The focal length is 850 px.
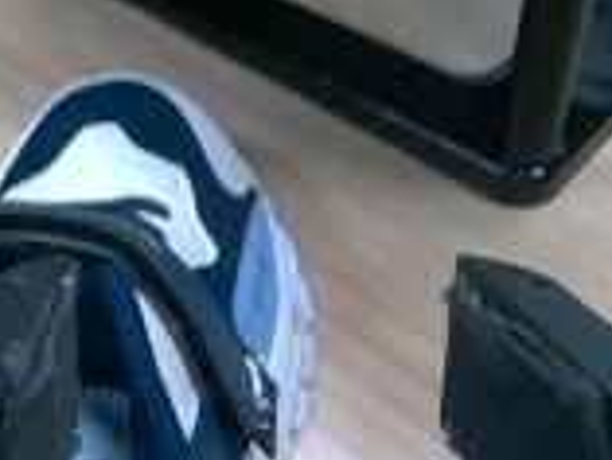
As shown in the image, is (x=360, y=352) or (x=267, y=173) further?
(x=267, y=173)

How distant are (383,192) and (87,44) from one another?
0.139 meters

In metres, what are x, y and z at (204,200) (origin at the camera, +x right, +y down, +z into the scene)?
(-0.026, -0.007, 0.211)

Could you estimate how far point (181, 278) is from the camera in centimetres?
14.9

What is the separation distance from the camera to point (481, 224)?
26.5 cm

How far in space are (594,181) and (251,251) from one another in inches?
4.74

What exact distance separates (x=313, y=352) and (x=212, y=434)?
0.100 m

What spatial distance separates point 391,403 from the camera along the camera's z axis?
229 mm

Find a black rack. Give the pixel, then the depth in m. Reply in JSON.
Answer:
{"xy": [454, 56], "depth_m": 0.312}

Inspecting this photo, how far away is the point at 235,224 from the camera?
210 mm

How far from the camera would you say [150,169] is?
0.699ft

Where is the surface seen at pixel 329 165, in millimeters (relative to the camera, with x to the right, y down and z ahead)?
(7, -21, 283)

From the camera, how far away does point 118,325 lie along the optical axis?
13.9 centimetres

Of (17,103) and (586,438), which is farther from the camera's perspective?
(17,103)

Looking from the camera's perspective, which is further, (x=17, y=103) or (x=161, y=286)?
(x=17, y=103)

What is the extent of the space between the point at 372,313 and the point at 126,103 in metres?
0.092

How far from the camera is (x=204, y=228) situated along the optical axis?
0.663 ft

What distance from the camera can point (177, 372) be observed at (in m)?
0.139
